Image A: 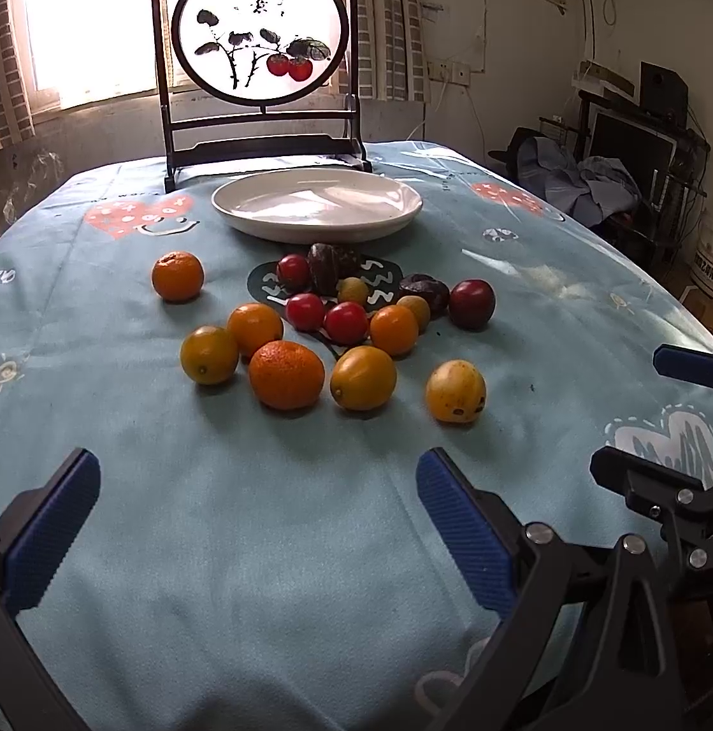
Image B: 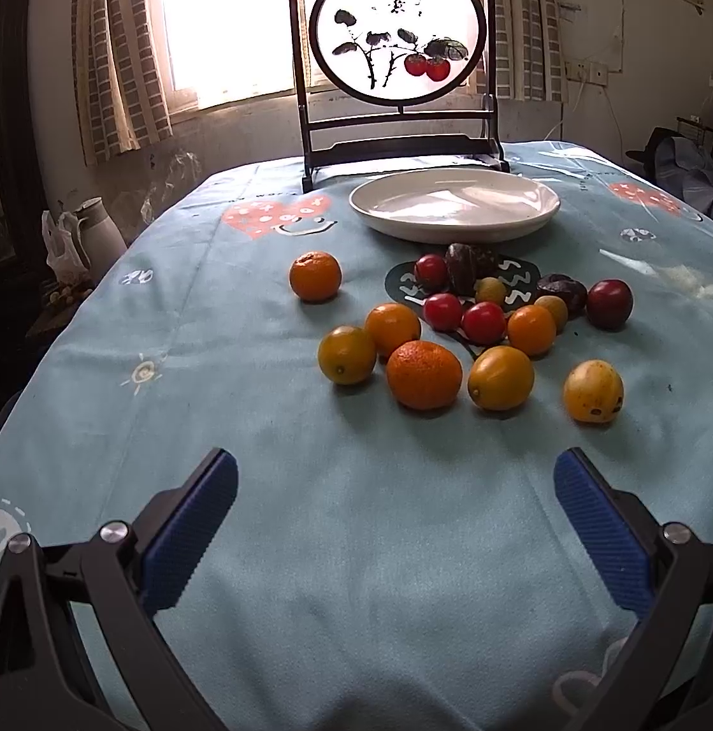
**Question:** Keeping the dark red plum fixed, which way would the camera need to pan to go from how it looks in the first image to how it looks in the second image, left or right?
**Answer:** Left

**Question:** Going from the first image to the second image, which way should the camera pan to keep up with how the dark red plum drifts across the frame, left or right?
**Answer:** Right

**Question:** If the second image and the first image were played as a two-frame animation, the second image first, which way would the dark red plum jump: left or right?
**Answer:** Left

